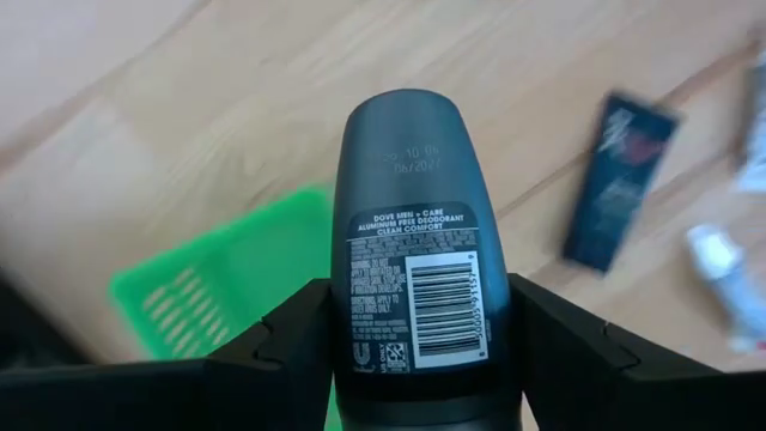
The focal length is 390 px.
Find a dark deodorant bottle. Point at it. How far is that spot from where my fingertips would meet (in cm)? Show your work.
Where the fingertips would meet: pixel (422, 287), depth ≈ 11.0 cm
Dark deodorant bottle: pixel (421, 295), depth ≈ 7.8 cm
Ahead = object depth − fingertip depth = 7.8 − 11.0 = -3.2 cm
Right of the fingertips ≈ -0.3 cm
Down from the fingertips ≈ -0.4 cm
Straight-line distance = √(ahead² + right² + down²) = √((-3.2)² + (-0.3)² + (-0.4)²) = 3.2 cm
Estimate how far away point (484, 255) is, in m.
0.08
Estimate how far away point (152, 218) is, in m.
0.23
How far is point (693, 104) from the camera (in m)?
0.23
